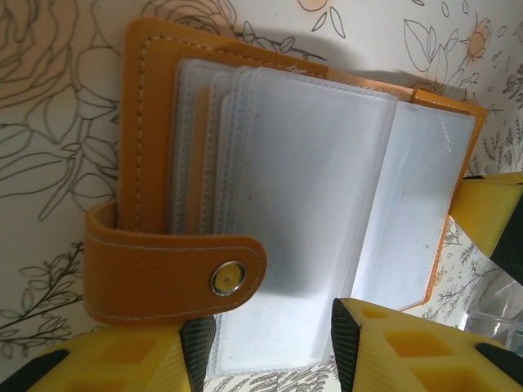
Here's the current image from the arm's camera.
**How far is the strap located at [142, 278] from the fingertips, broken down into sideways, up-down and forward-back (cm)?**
Left by 2.7 centimetres, then up by 2.8 centimetres, then back by 1.7 centimetres

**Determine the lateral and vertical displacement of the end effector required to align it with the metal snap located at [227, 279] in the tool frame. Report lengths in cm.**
Left by 1.1 centimetres, then up by 2.1 centimetres

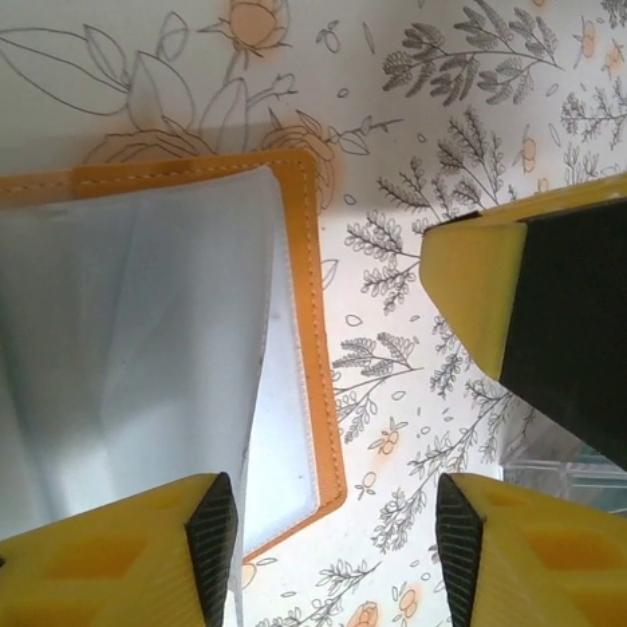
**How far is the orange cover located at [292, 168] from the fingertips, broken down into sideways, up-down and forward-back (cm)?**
Left by 1.1 centimetres, then up by 4.4 centimetres, then forward by 7.2 centimetres

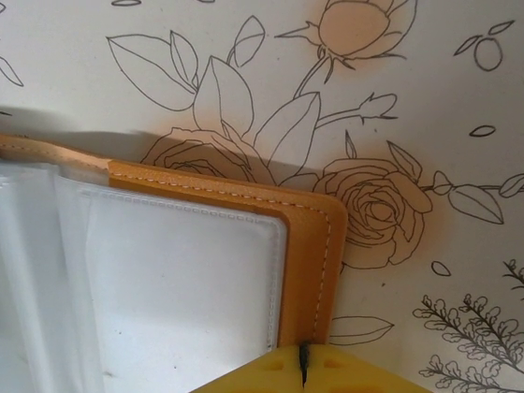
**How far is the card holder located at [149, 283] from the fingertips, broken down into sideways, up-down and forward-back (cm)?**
Left by 4.0 centimetres, then up by 1.8 centimetres, then forward by 1.0 centimetres

